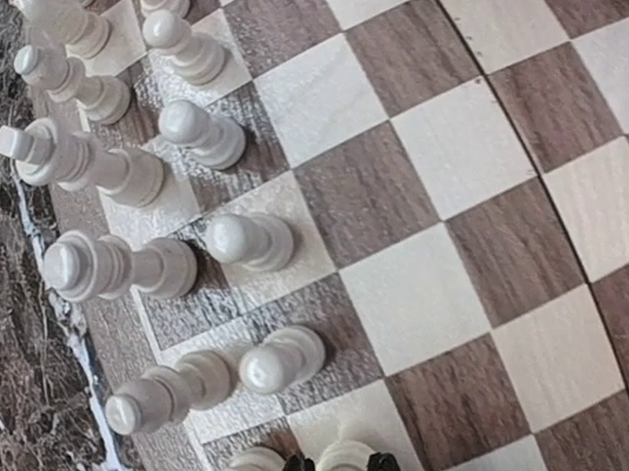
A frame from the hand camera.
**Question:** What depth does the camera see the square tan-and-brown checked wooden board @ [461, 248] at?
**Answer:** 11.5 cm, roughly.

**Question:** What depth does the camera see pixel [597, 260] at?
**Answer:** 10.6 cm, roughly.

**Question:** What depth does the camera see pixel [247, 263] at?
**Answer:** 11.8 cm, roughly.

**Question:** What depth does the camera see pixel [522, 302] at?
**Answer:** 11.0 cm, roughly.

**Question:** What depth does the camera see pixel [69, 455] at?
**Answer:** 17.1 cm, roughly.

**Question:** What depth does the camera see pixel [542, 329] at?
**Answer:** 10.8 cm, roughly.

